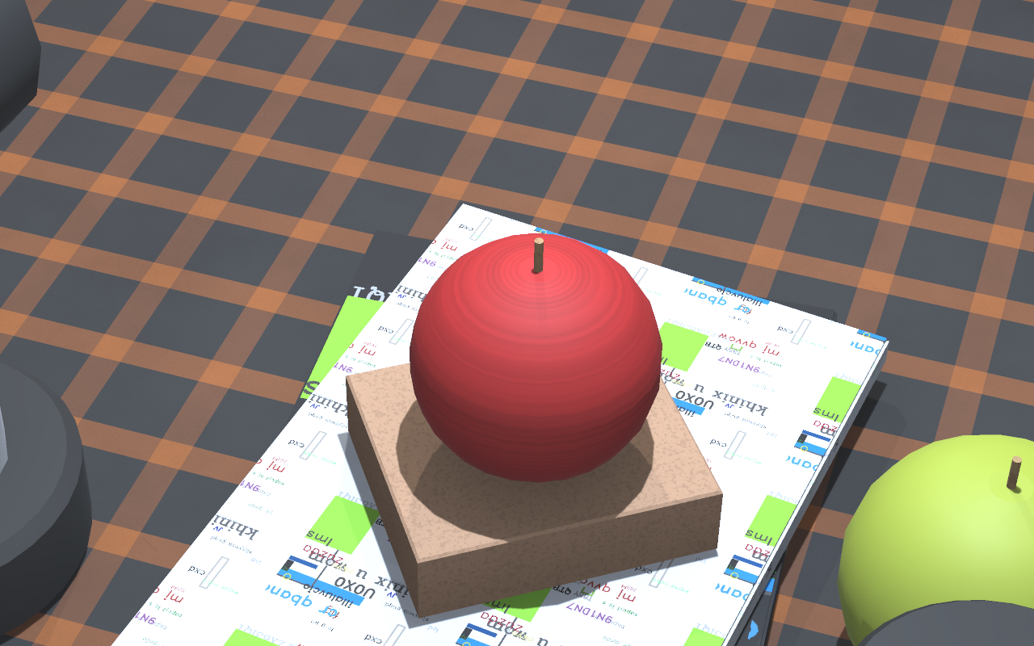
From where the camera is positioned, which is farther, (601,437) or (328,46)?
(328,46)

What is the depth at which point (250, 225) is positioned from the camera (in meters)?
0.808

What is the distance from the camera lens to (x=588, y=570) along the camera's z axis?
657 mm

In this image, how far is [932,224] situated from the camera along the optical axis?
0.814 metres

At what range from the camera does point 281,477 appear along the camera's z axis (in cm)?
68.8

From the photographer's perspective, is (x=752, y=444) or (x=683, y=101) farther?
(x=683, y=101)

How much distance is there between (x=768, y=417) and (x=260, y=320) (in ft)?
0.583

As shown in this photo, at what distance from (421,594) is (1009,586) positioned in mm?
161

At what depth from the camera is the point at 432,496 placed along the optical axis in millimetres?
650

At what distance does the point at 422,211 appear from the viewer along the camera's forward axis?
0.815 meters

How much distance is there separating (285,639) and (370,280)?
0.165 meters

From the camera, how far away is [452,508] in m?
0.646

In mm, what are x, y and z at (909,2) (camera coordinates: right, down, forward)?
(157, -129, 918)

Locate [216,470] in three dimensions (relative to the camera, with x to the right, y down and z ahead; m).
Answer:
(-0.094, 0.046, 0.719)

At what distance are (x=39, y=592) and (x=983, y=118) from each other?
1.315 feet

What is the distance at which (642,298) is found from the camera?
0.635 meters

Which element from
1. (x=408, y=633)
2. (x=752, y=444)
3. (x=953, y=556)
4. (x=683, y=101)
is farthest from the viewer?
(x=683, y=101)

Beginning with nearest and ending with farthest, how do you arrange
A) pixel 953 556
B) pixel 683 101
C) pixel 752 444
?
pixel 953 556 → pixel 752 444 → pixel 683 101

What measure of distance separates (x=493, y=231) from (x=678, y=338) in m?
0.080

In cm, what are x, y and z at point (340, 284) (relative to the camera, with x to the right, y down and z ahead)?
(-6.0, -1.3, 78.5)

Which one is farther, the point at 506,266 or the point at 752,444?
the point at 752,444

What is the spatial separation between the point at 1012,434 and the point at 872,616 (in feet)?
0.463

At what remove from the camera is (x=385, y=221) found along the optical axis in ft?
2.660
